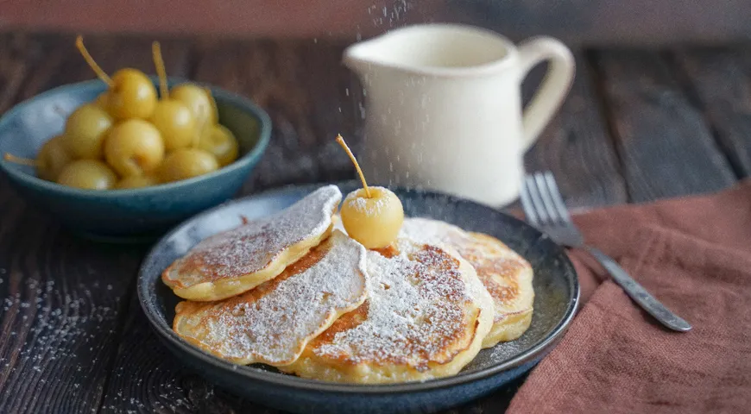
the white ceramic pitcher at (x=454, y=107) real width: 0.111 m
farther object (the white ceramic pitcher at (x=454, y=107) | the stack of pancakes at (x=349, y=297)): The white ceramic pitcher
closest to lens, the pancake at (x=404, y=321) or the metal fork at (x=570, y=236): The pancake
